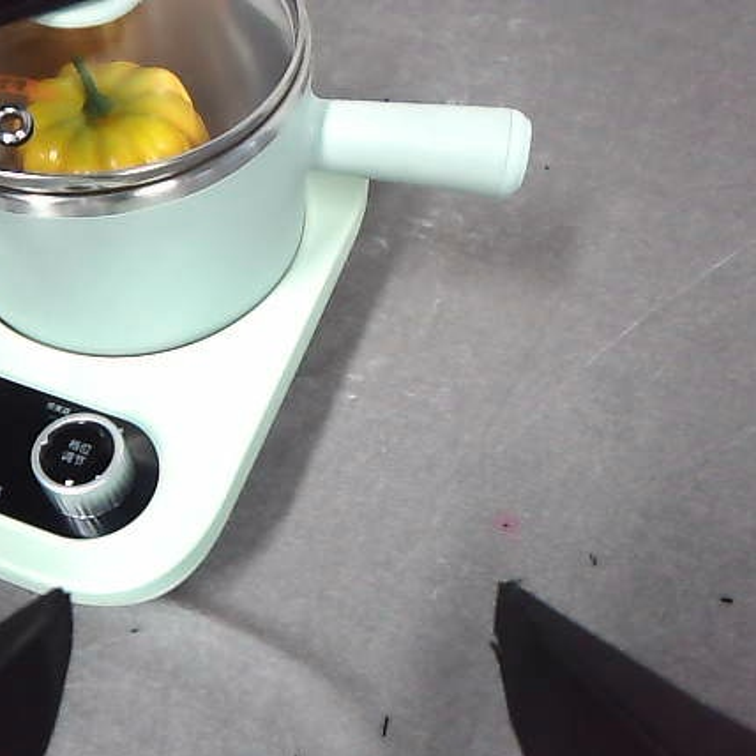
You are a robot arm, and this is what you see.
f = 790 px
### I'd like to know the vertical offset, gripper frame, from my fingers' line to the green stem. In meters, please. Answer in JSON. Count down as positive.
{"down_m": -0.074}

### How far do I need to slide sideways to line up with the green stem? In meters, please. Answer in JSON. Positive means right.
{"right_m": -0.072}

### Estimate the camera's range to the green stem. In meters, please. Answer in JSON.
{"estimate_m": 0.317}

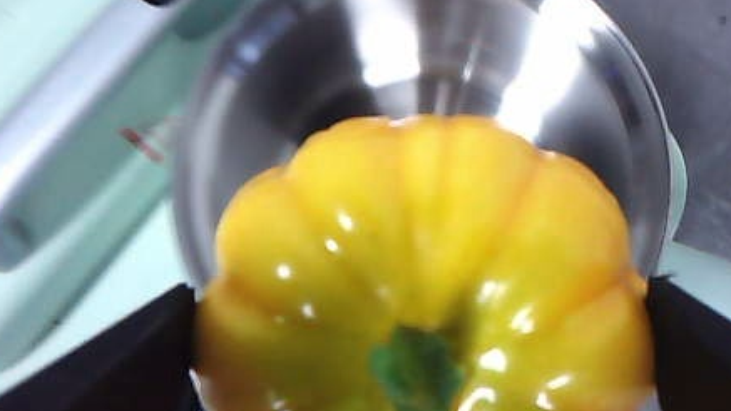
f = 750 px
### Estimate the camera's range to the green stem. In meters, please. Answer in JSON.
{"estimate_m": 0.098}

